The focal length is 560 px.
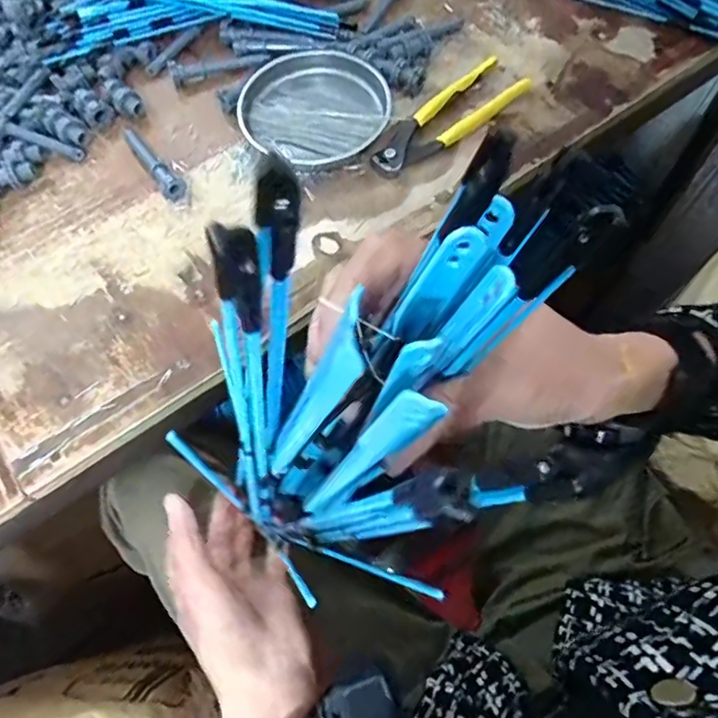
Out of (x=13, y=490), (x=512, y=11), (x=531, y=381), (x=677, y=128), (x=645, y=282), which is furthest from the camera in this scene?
(x=645, y=282)

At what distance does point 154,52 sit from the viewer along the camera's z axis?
0.542m

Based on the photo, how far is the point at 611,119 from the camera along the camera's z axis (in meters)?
0.501

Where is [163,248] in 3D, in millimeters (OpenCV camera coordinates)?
(-160, -90, 462)

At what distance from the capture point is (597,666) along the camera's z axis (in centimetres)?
24.4

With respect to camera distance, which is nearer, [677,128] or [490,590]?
[490,590]

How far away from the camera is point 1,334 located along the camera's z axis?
0.431 metres

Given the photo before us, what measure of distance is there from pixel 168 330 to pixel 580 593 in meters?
0.374

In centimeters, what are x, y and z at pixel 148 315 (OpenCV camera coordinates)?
(-16.4, -3.3, 43.8)

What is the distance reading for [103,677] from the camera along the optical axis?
518mm

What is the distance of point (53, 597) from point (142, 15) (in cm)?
78.7

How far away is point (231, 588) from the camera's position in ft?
1.114

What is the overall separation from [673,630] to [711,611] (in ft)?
0.059

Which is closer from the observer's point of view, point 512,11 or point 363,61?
point 363,61

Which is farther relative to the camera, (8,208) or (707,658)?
(8,208)

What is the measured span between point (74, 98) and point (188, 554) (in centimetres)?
42.4

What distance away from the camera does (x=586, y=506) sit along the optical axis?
49.0cm

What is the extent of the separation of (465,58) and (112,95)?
1.093 feet

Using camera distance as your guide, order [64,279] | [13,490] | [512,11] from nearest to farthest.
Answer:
1. [13,490]
2. [64,279]
3. [512,11]

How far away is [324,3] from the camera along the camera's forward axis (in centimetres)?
57.4

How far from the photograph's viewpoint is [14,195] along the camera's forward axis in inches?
19.43

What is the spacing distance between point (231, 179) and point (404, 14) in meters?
0.263

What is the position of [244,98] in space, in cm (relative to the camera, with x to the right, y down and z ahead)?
(-10.4, -23.5, 51.1)
